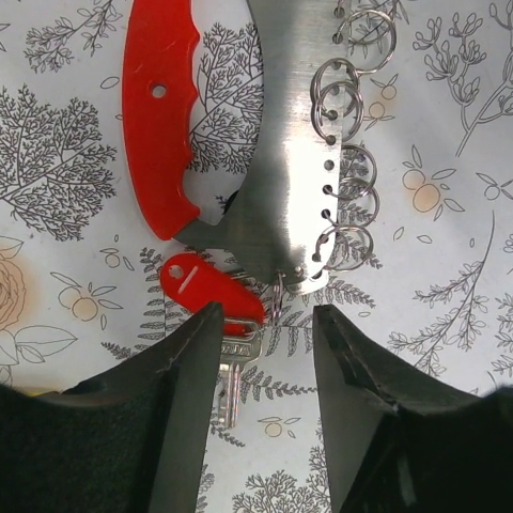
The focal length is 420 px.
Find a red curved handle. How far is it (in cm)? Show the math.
Position in the image: (162, 36)
Endpoints: (123, 120), (188, 120)
Size in pixels = 188 - 123 = 65 px
True size ≈ 2.6 cm
Depth = focal length × true size / size in pixels = 420 × 2.6 / 65 = 16.8 cm
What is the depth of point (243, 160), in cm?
17.5
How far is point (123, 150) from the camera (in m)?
0.17
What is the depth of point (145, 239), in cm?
17.6
